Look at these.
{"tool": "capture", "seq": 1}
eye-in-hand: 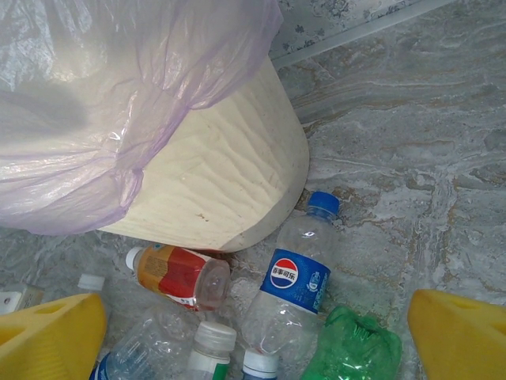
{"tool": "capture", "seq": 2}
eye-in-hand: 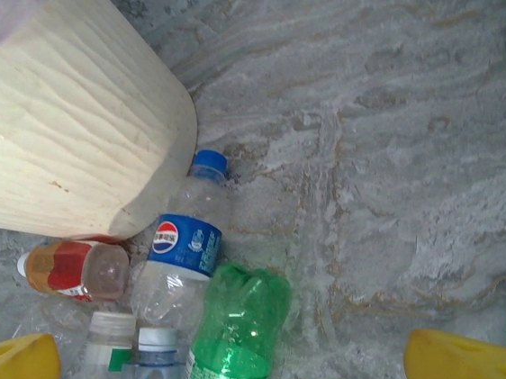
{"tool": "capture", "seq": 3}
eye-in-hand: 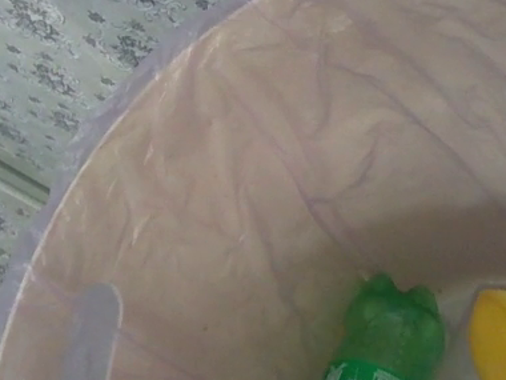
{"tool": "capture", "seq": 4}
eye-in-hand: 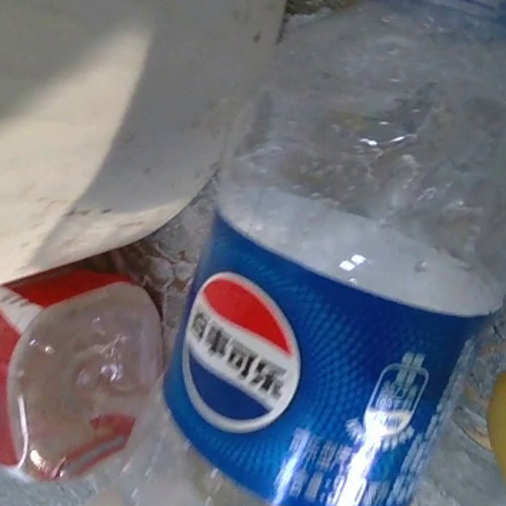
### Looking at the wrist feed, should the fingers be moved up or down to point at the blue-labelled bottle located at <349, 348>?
up

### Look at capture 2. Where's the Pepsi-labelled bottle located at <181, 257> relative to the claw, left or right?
left

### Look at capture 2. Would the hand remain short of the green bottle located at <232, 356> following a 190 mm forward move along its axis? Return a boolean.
false

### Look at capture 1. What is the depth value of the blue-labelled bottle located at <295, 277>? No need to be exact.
268 mm

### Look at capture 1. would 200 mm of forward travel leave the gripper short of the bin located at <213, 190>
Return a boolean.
false

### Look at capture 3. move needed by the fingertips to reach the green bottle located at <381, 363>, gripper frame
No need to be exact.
100 mm to the right, 182 mm down, 143 mm forward

